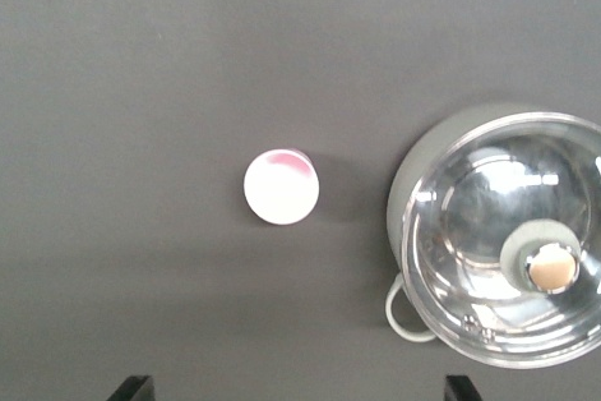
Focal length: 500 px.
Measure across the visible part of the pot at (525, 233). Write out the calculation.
Real span ≈ 24.1 cm
Opposite edges: (507, 367), (540, 110)
Span in the image = √((540 - 507)² + (367 - 110)²) = 259 px
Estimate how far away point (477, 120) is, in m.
0.466
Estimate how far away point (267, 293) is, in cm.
62.6
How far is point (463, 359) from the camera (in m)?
0.640
